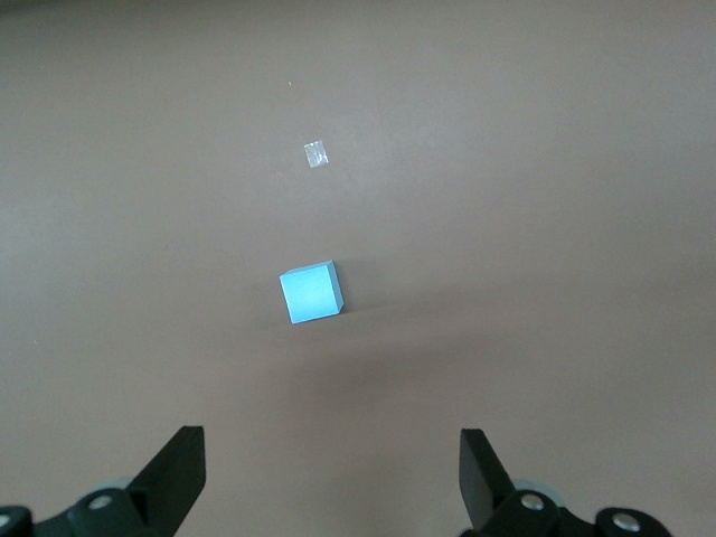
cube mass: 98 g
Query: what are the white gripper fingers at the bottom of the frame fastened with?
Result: The gripper fingers are black, not white, and they have round metal fasteners.
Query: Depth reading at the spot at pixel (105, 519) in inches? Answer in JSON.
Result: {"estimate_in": 3.8}
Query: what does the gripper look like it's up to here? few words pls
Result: lining up to grasp a block
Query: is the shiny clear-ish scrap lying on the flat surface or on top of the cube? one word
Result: surface
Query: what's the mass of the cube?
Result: The cube's mass is 98 g.
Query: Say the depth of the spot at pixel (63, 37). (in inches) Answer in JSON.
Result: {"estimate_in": 21.1}
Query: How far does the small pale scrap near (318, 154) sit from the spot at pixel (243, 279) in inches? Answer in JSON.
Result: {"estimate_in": 7.5}
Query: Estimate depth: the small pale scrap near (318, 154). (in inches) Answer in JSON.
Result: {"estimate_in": 21.6}
